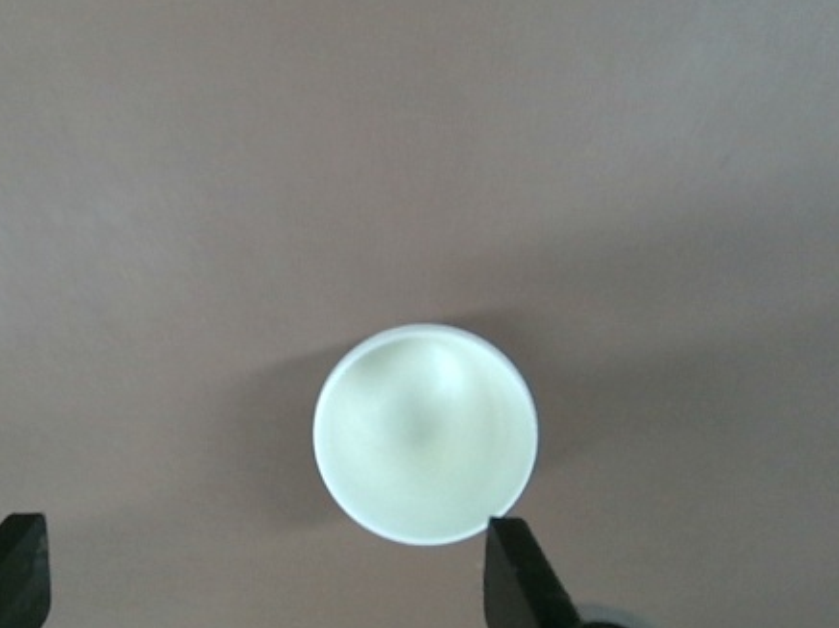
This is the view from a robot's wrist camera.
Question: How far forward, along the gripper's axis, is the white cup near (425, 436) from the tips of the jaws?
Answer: 16.9 cm ahead.

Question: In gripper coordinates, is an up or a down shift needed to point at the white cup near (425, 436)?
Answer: Move the gripper down.

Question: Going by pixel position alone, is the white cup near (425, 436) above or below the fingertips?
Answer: The white cup near (425, 436) appears above the fingertips in the photo.

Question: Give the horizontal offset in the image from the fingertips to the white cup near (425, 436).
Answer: Close to 6.0 cm to the right.

